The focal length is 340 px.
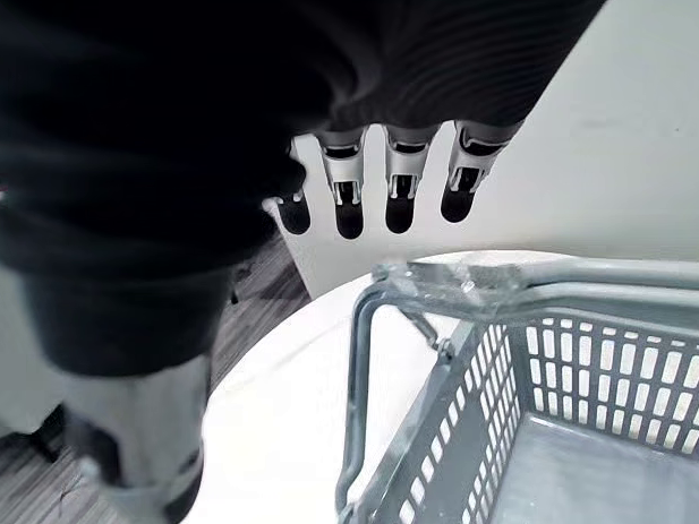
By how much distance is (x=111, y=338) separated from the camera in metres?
0.056

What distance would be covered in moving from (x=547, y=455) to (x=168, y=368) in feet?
1.381

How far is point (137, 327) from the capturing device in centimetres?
5.7

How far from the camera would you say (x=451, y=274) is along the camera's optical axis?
6.03 inches

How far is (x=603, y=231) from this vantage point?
492mm

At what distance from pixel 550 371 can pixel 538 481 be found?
11.1 cm

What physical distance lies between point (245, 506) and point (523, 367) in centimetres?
35.8

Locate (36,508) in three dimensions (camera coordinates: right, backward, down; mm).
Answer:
(-1025, -1036, 809)

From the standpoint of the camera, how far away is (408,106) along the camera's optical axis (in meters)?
0.083

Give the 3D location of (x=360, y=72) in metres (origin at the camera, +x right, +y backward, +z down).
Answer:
(0.002, -0.064, -0.034)

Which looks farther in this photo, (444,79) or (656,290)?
(656,290)

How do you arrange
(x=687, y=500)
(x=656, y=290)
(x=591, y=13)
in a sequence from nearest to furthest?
(x=591, y=13) → (x=656, y=290) → (x=687, y=500)

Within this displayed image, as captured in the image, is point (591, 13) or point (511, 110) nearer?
point (591, 13)

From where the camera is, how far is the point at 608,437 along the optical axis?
349 millimetres

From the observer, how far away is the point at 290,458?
425 mm

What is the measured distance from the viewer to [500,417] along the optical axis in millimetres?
328

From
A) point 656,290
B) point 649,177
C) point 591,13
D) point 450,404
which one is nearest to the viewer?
point 591,13

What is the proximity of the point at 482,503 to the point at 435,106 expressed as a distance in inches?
13.43

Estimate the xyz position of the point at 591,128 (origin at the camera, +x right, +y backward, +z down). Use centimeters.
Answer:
(29.6, -43.0, -16.3)

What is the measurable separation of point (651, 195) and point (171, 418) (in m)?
0.575

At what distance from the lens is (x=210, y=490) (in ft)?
1.373

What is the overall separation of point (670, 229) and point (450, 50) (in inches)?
21.93
